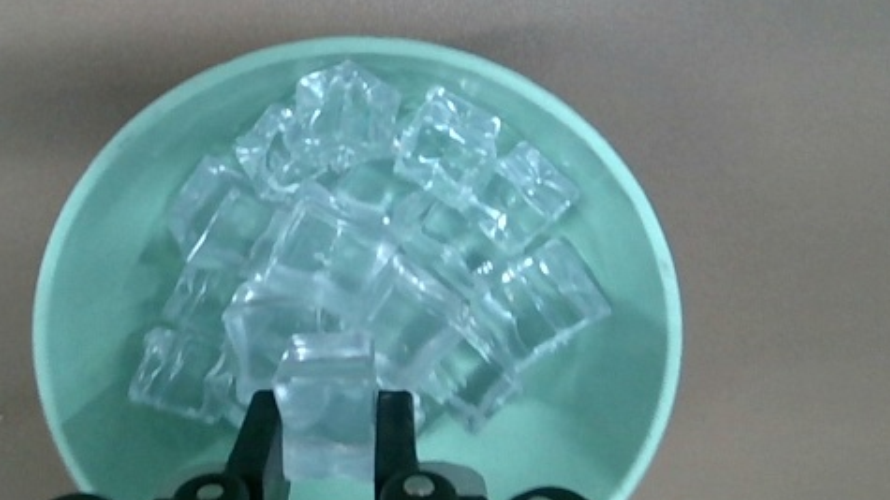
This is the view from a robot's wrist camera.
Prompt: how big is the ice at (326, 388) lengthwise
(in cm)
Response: 3.0

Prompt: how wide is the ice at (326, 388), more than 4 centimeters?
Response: no

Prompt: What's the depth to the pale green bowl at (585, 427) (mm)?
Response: 166

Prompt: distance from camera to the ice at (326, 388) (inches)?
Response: 5.8

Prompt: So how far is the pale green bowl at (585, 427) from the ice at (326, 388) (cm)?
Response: 6.3

